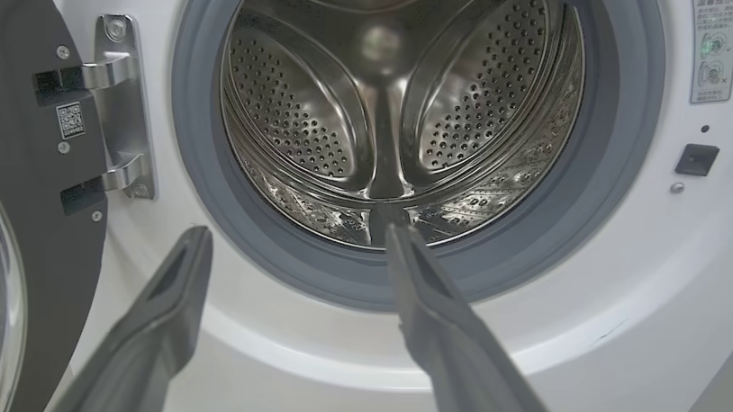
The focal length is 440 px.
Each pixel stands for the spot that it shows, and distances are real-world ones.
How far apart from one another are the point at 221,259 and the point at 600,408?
38.0 cm

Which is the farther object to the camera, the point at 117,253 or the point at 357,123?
the point at 357,123

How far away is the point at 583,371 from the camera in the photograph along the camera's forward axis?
41.3 cm

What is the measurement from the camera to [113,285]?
37.1 cm

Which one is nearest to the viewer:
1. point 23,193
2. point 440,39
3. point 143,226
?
point 23,193

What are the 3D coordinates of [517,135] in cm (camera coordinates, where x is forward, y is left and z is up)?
(74.7, -23.7, 11.3)

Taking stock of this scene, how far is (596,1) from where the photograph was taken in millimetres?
306

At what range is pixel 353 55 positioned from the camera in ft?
2.21

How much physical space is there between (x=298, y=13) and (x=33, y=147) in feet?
1.56

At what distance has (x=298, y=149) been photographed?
0.75 meters

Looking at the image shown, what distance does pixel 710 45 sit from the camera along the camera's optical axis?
0.994ft

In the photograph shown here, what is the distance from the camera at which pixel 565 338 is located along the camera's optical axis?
1.353ft

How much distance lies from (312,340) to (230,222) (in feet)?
0.48

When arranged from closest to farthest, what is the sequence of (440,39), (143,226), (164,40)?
(164,40) → (143,226) → (440,39)

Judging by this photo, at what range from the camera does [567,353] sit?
406 millimetres

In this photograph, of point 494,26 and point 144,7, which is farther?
point 494,26

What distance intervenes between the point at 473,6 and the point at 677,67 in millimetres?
406

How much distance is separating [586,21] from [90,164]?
0.36m

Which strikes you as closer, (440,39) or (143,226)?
(143,226)

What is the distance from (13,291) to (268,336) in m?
0.28

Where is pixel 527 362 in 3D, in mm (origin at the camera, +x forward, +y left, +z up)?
(422, -144, -143)

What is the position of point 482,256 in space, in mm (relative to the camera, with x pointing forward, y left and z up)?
(411, -101, -46)

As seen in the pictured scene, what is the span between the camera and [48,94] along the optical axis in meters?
0.25
